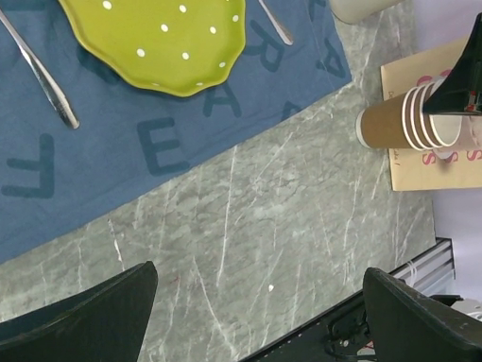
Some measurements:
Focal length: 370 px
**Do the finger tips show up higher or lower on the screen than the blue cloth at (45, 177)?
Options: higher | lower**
lower

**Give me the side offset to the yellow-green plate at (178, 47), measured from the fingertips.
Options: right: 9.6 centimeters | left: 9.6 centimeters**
left: 9.6 centimeters

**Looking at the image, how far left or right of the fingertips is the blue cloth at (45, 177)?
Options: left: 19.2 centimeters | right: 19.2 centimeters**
left: 19.2 centimeters

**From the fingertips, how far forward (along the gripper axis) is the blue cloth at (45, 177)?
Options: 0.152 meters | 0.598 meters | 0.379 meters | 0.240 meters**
0.152 meters

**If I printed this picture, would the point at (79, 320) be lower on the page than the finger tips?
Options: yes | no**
yes

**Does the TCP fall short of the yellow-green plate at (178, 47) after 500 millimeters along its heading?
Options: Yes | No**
No

